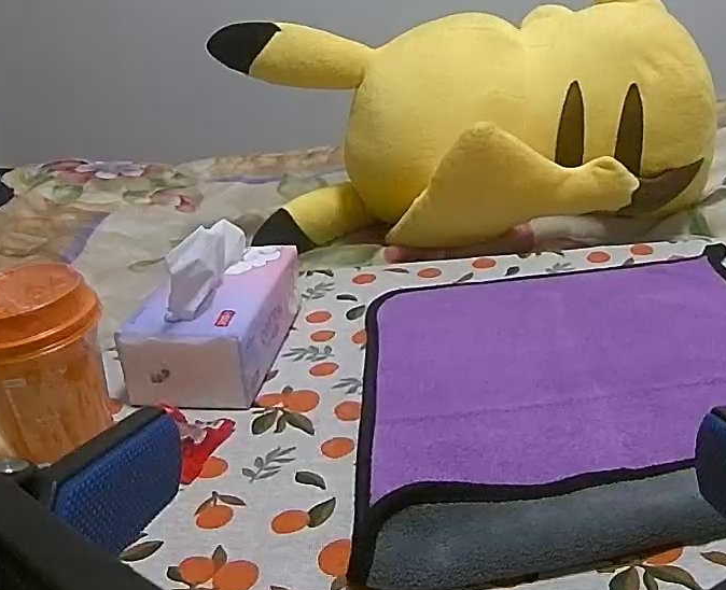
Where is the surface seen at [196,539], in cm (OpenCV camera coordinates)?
(-9.0, 13.1, 40.8)

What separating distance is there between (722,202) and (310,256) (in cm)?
45.0

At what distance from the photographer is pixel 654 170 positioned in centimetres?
74.5

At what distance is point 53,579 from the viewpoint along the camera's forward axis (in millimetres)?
74

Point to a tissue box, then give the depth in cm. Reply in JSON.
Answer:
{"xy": [210, 335], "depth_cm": 51.0}

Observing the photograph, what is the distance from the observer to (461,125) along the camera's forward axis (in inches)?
29.19

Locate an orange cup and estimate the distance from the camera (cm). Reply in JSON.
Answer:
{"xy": [32, 362], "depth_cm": 36.9}

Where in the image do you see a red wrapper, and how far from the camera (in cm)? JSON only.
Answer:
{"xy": [199, 443], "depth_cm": 48.4}

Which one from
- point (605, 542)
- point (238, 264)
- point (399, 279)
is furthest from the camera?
point (399, 279)

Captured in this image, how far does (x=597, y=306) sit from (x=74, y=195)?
69.4 centimetres

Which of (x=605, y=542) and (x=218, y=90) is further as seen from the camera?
(x=218, y=90)

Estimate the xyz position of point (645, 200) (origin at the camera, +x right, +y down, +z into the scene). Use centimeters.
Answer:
(27.7, -9.1, 75.1)

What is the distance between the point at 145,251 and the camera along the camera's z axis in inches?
34.23

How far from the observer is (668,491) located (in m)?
0.371

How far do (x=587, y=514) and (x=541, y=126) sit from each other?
0.476m

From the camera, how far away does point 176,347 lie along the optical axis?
1.691ft

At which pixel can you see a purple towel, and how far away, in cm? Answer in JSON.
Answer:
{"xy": [575, 367], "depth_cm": 51.7}

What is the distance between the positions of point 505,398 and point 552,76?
39.7 centimetres

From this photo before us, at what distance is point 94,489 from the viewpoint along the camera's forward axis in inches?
4.67

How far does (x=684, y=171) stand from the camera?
751 millimetres

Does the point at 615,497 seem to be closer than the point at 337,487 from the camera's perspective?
Yes

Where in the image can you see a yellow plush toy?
(521, 120)
